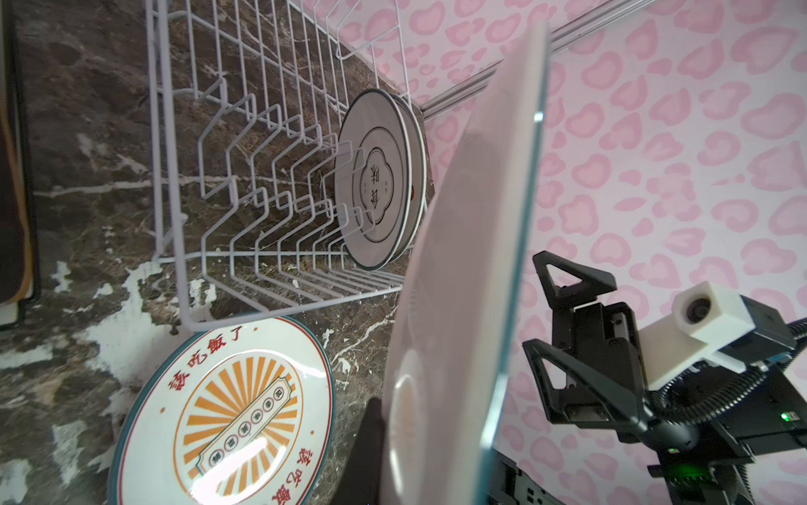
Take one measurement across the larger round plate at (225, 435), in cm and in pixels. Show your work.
Real size ≈ 19.1 cm
Opposite edges: (130, 411), (332, 411)
Size in the image = 332 − 130 = 202 px
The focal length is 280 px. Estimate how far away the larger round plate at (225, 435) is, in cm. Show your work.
Distance from the camera = focal length × real size ÷ size in the image = 280 × 19.1 ÷ 202 = 26.5 cm
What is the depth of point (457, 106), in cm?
80.4
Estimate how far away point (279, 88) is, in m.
0.386
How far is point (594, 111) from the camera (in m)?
0.633
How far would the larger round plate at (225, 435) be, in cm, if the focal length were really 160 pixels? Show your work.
Distance from the camera = focal length × real size ÷ size in the image = 160 × 19.1 ÷ 202 = 15.1 cm
